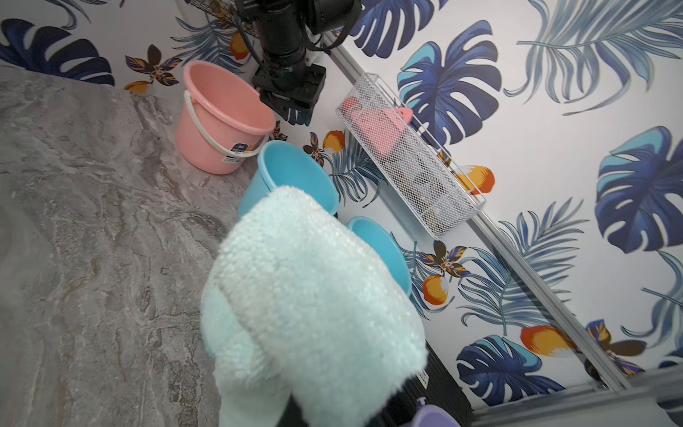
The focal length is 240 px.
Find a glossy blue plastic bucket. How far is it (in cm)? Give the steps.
Position in the image: (366, 228)
Endpoints: (356, 216), (410, 278)
Span in the image = √((410 - 356)² + (278 - 216)²) = 82 px
Actual span ≈ 20.5 cm
Distance from the camera = focal length × actual span / span in the image = 240 × 20.5 / 82 = 60.0 cm
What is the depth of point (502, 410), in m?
0.603
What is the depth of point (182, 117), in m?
0.547
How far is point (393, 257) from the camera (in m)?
0.652
